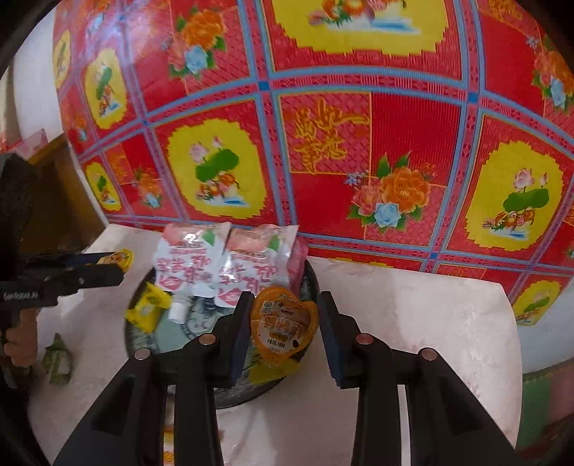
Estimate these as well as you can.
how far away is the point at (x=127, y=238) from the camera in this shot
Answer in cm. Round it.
29 centimetres
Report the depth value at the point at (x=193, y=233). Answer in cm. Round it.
19 centimetres
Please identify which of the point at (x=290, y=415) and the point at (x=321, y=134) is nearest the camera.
The point at (x=290, y=415)
